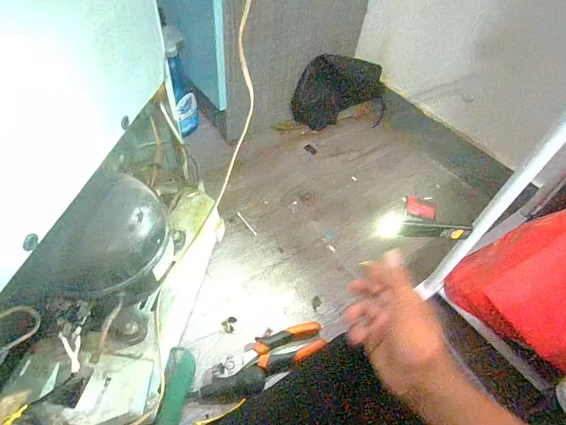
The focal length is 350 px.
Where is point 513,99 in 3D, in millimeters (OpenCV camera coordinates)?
(470, -230, 715)

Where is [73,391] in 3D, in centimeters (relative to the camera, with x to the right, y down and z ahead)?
(-26.5, 22.6, 44.3)

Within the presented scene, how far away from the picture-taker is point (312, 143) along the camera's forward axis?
93.2cm

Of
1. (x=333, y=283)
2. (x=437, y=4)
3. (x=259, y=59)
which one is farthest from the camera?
(x=259, y=59)

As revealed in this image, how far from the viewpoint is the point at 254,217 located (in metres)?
0.755

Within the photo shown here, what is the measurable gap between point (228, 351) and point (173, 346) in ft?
0.282

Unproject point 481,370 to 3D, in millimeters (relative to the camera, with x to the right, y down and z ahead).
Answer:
(318, 254, 561)

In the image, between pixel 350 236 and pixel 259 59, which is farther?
pixel 259 59

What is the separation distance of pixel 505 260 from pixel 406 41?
0.602 metres

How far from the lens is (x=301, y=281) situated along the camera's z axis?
665mm

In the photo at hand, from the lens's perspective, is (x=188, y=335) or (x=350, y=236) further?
(x=350, y=236)

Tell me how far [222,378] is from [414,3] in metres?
0.887

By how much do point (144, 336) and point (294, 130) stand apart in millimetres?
655

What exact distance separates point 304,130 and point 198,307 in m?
0.567

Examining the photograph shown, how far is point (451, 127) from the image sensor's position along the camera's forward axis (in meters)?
0.859

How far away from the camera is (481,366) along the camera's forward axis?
56.2 cm

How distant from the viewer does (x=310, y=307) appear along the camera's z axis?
632mm

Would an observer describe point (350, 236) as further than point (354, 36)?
No

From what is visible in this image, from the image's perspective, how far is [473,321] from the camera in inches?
22.10

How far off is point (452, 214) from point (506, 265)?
0.276m

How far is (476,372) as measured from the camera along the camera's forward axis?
22.33 inches

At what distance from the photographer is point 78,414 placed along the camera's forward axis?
43.4 centimetres

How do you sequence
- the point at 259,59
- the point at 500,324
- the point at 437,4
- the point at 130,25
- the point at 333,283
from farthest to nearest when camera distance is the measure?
the point at 259,59 → the point at 437,4 → the point at 333,283 → the point at 500,324 → the point at 130,25
